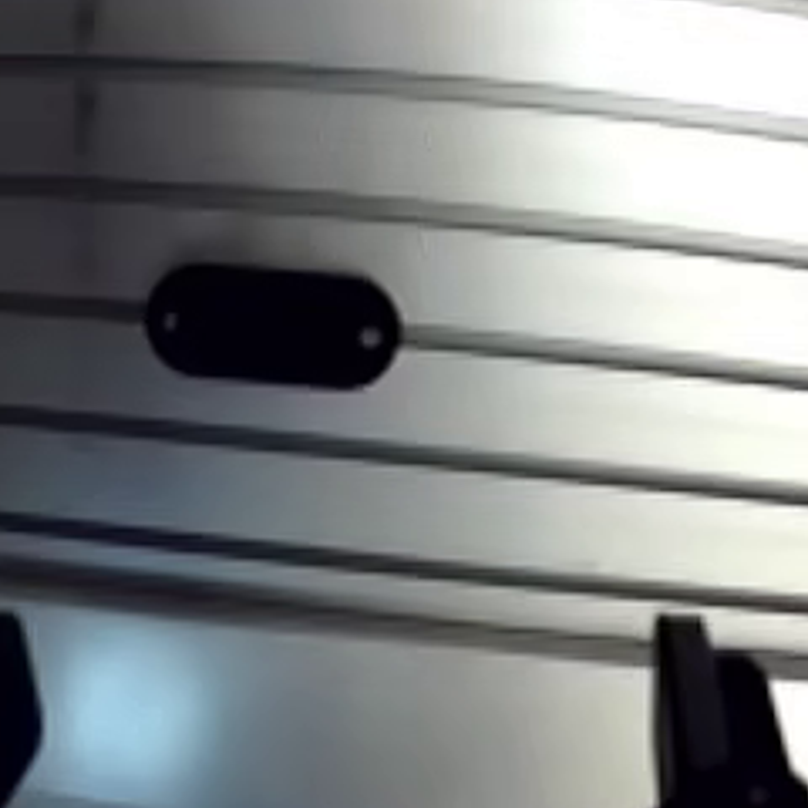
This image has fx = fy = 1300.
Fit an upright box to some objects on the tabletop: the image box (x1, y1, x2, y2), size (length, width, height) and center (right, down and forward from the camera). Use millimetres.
- black oval plate: [145, 263, 401, 391]; [101, 43, 22]; [-52, -32, 514] mm

